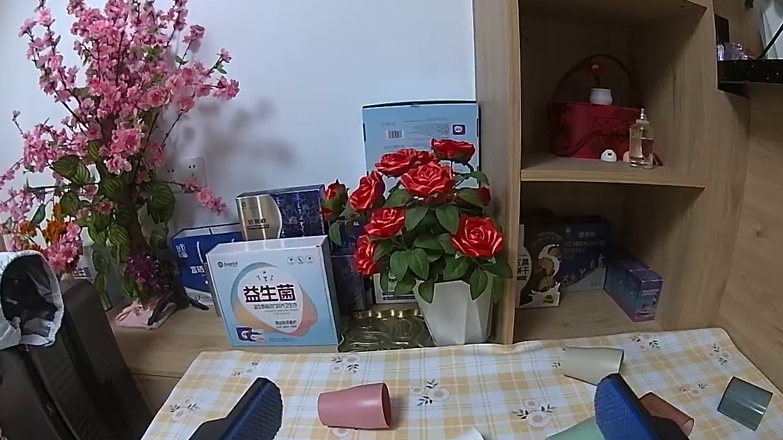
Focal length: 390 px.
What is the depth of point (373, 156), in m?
0.879
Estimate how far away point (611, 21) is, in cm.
75.2
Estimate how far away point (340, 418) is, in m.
0.540
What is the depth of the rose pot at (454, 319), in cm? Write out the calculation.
Real span ~ 13.1 cm
Edge pixels: (423, 315), (490, 310)
Span in pixels = sqrt((490 - 423)**2 + (315 - 310)**2) = 67 px
Distance = focal length * real span / span in pixels = 390 * 13.1 / 67 = 76.3 cm
